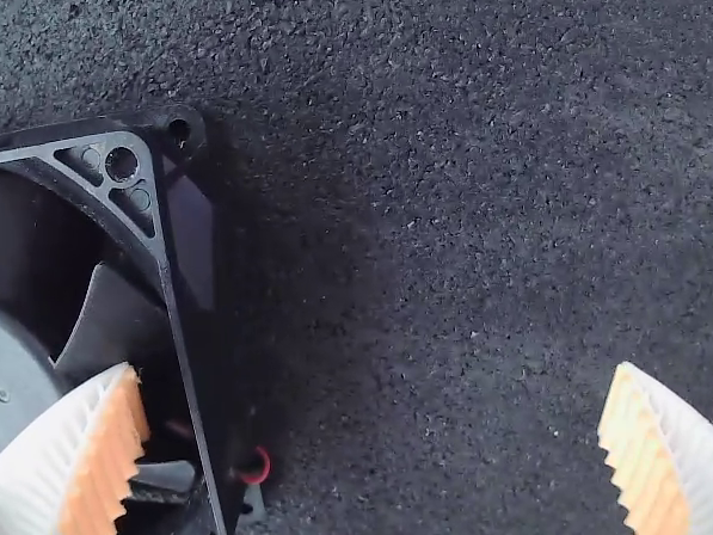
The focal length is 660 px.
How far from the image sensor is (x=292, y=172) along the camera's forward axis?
11.5 centimetres

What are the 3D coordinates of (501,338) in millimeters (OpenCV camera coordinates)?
(28, 14, 124)

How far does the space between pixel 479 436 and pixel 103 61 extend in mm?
107

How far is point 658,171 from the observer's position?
0.364ft

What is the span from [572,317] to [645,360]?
0.021 metres

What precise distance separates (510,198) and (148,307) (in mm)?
65

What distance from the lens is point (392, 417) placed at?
0.431ft

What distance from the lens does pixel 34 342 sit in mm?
97

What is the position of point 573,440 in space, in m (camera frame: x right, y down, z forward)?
(0.047, 0.037, 0.132)

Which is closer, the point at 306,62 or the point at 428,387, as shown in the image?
the point at 306,62

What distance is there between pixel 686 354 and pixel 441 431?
56mm

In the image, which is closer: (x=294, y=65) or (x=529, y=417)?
(x=294, y=65)

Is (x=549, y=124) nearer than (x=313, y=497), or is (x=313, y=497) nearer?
(x=549, y=124)

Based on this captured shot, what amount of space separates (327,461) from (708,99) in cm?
10.9

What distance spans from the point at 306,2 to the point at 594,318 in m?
0.080

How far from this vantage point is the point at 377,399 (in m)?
0.130

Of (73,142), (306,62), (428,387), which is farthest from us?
(428,387)

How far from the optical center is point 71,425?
0.318 feet

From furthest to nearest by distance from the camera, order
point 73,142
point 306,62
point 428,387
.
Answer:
point 428,387 > point 306,62 > point 73,142

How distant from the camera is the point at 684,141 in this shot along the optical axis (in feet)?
0.356

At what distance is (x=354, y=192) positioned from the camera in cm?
11.5

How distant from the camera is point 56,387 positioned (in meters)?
0.099

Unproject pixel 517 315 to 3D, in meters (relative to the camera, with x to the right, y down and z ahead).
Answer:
(0.031, 0.009, 0.122)
